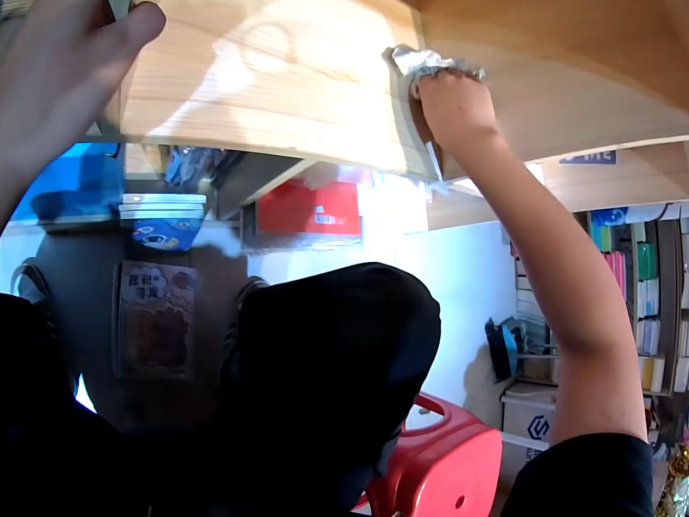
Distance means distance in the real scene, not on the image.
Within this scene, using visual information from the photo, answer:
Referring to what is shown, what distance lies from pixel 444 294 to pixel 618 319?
1.007 metres

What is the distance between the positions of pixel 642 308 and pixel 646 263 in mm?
194

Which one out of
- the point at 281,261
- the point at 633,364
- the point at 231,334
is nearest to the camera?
the point at 633,364

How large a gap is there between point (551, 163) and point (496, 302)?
868mm

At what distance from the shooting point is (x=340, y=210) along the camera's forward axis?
0.619 m

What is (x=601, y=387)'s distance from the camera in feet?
0.663

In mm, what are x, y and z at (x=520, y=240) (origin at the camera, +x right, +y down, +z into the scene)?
(169, -19, 294)

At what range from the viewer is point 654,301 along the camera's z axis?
0.956 metres

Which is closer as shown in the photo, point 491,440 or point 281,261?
point 491,440

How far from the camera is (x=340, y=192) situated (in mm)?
615

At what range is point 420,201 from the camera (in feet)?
3.893

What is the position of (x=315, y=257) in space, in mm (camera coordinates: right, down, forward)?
(-74, -4, 847)

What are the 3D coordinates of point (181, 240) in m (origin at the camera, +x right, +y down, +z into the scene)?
(-0.310, -0.039, 0.586)

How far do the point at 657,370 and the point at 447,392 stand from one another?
0.923 metres

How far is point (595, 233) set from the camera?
44.85 inches

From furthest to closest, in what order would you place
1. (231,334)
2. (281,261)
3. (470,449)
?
(281,261) → (231,334) → (470,449)

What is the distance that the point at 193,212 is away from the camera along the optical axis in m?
0.497

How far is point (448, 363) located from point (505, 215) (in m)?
1.020

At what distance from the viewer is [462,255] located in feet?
4.279

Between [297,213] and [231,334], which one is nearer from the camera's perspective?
[297,213]

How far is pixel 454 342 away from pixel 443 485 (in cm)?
82.9

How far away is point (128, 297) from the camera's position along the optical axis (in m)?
0.506

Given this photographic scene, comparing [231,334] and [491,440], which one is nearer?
[491,440]
